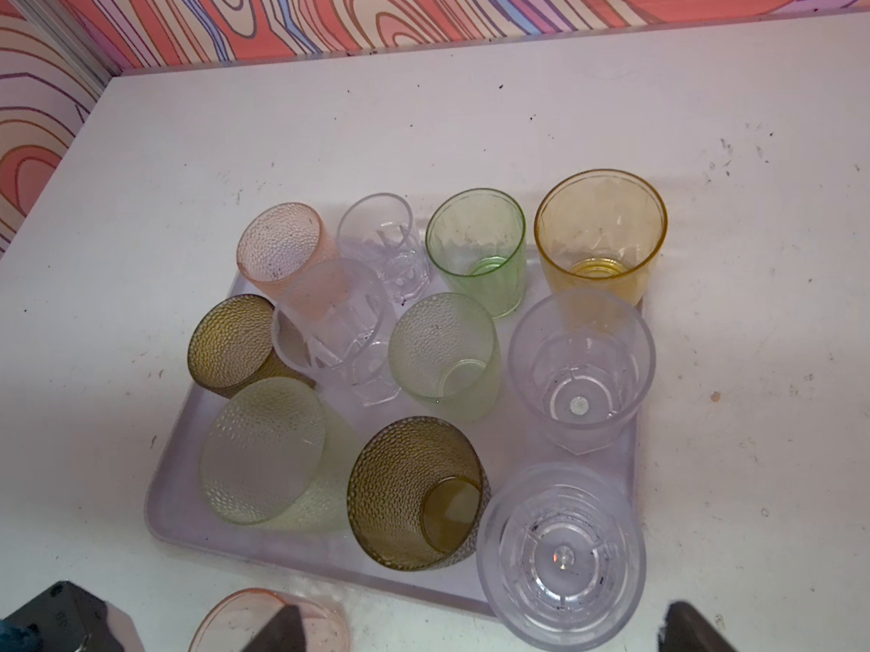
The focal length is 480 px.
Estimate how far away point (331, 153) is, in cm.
53.1
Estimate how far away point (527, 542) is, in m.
0.322
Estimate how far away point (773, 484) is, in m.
0.313
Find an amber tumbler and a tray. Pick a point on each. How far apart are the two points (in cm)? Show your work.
Amber tumbler: pixel (231, 356), depth ≈ 35.2 cm
Tray: pixel (184, 523), depth ≈ 38.7 cm
Offset in the image plane ≈ 13.7 cm
Depth offset = 38.7 - 35.2 = 3.5 cm
Straight-line distance = sqrt(offset in the image plane^2 + depth offset^2) = sqrt(13.7^2 + 3.5^2) = 14.1 cm
